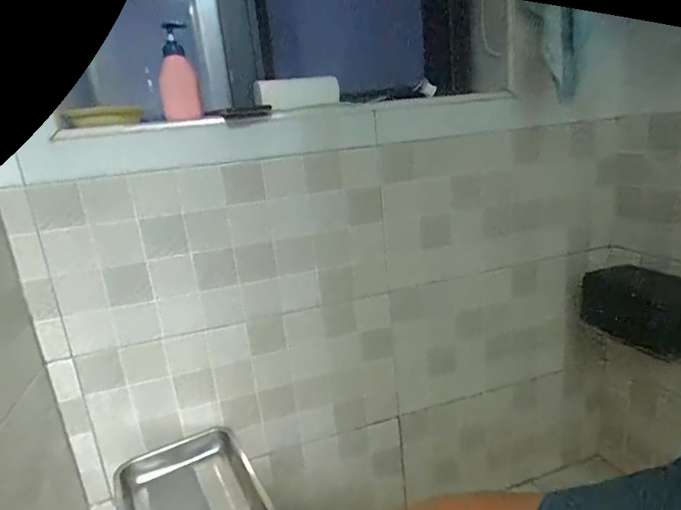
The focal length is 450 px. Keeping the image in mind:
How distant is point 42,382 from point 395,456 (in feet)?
2.42

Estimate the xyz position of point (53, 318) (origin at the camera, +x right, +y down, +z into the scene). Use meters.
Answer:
(-0.495, 0.110, 0.773)

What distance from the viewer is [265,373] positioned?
3.014 ft

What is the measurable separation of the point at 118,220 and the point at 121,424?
1.260 ft

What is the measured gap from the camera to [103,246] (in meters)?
0.77

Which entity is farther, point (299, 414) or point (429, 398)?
point (429, 398)

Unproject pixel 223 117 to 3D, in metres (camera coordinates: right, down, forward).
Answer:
(-0.204, -0.240, 0.781)

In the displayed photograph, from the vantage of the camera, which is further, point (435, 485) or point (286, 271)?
point (435, 485)

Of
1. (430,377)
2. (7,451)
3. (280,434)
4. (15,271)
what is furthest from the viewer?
(430,377)

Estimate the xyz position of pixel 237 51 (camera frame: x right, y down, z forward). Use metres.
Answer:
(-0.205, -0.405, 0.894)

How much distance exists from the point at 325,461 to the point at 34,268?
2.277 feet

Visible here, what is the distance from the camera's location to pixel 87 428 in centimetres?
82.7

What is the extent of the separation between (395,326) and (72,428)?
66.1 cm

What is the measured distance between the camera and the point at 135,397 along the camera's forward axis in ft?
2.77

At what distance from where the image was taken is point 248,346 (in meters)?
0.89

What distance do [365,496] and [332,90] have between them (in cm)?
89.8

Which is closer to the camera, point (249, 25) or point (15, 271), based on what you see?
point (15, 271)

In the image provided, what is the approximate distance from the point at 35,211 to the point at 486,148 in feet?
2.71

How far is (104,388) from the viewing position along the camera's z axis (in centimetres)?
82.3

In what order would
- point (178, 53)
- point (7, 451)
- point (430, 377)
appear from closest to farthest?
point (7, 451) → point (178, 53) → point (430, 377)

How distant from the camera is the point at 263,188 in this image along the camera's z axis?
2.768ft

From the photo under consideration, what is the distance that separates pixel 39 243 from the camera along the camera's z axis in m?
0.74

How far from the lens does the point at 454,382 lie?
1057 millimetres
